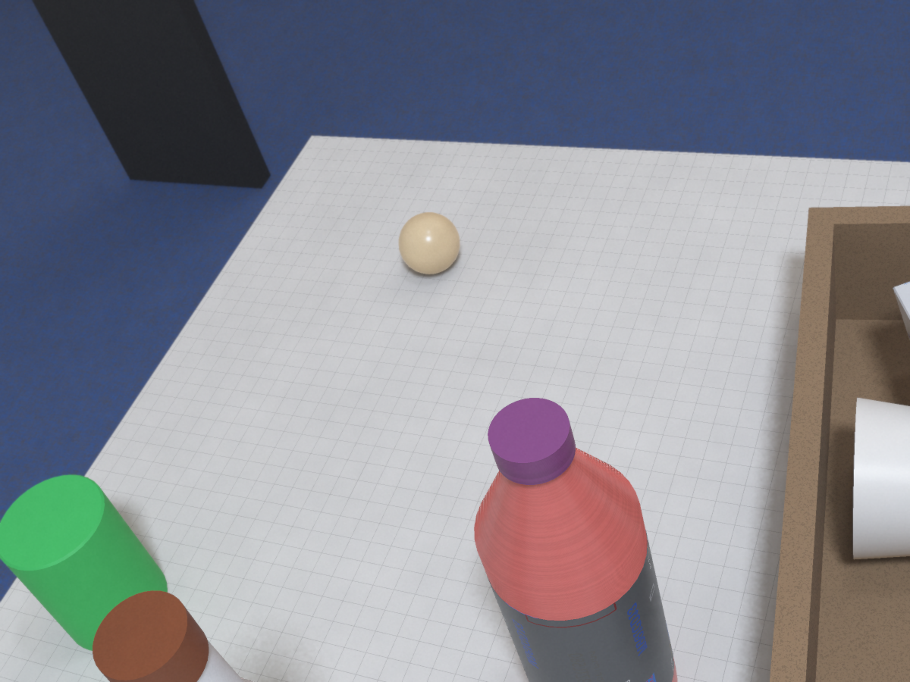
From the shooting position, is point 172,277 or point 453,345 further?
point 172,277

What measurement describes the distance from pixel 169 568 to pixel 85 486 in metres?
0.082

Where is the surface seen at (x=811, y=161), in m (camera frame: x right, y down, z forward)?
(0.229, -0.116, 0.782)

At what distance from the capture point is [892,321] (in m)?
0.672

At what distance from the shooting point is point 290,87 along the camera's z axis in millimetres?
2314

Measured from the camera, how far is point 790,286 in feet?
2.336

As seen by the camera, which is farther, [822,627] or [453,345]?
[453,345]

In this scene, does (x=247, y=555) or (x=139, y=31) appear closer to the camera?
(x=247, y=555)

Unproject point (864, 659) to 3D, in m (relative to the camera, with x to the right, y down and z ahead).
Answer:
(0.183, 0.142, 0.543)

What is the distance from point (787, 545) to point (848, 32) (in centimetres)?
170.3

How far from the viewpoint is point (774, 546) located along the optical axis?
1.957 ft

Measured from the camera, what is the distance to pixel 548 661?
1.628ft

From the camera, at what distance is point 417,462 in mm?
687

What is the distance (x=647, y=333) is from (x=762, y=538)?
15.6 cm

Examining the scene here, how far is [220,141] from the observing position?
205.1cm

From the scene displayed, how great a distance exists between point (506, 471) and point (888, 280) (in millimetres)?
314

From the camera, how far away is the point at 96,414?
1814 millimetres
